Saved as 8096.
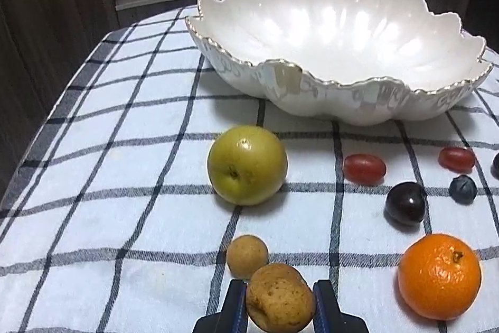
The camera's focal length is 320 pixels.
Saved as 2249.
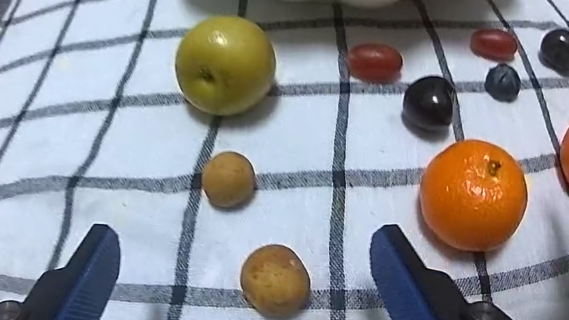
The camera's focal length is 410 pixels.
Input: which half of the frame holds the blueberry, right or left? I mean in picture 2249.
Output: right
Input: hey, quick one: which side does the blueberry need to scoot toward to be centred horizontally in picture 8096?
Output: left
